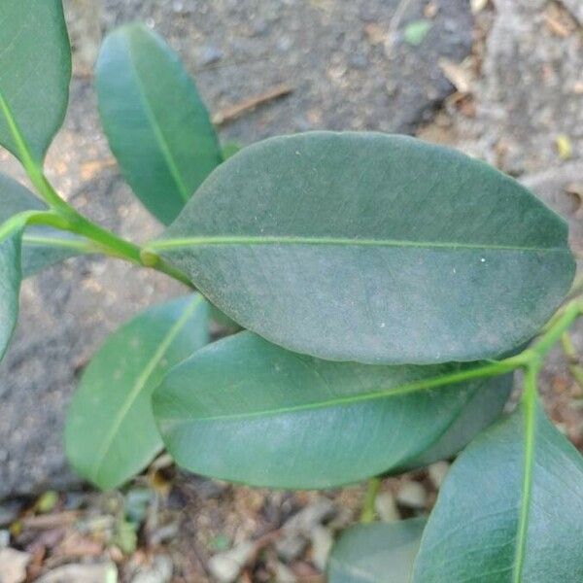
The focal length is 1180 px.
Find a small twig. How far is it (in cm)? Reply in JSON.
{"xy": [251, 104], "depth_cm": 47.5}
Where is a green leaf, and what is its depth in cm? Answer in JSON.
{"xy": [374, 249], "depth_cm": 28.2}
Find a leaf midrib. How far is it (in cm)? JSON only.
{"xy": [334, 241], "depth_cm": 28.3}
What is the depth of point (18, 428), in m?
0.433
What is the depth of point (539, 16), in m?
0.477
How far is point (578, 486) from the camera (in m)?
0.305
